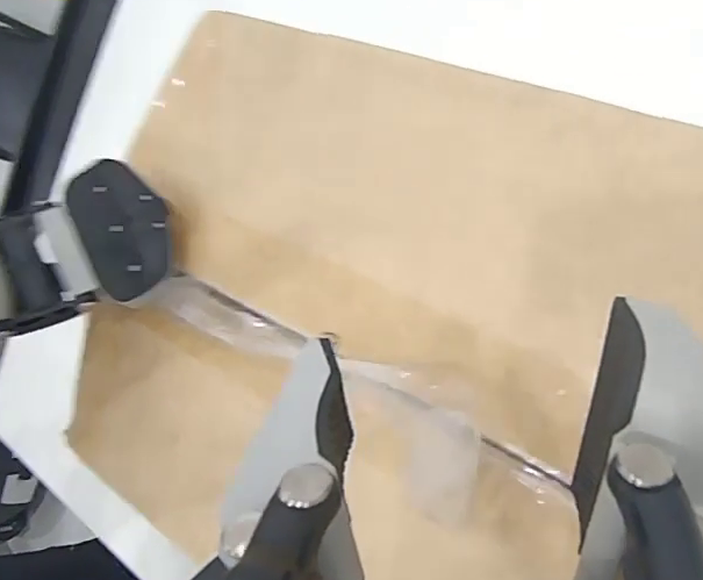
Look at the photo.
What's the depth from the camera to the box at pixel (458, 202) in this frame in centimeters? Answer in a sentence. Relative to the camera, the box at pixel (458, 202) sits at a depth of 20.4 centimeters.
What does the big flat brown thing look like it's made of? Cardboard or brown paper
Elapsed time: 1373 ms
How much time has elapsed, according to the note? 1373 ms
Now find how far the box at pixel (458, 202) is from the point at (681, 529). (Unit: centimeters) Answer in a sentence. Going straight from the point at (681, 529) to the box at pixel (458, 202) covers 15.1 centimeters.
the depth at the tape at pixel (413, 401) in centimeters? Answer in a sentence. From the look of it, the tape at pixel (413, 401) is 19.5 centimeters from the camera.
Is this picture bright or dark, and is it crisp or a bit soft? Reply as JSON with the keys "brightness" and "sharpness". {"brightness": "bright", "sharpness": "a bit soft"}
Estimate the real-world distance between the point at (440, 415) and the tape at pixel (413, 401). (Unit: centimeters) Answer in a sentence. A string stretched from the point at (440, 415) to the tape at pixel (413, 401) would measure 1.1 centimeters.
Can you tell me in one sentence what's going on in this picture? Robot gripper fingers reach over a flat brown item with a shiny clear strip along its seam, while another dark gripper-like part touches it from the left.
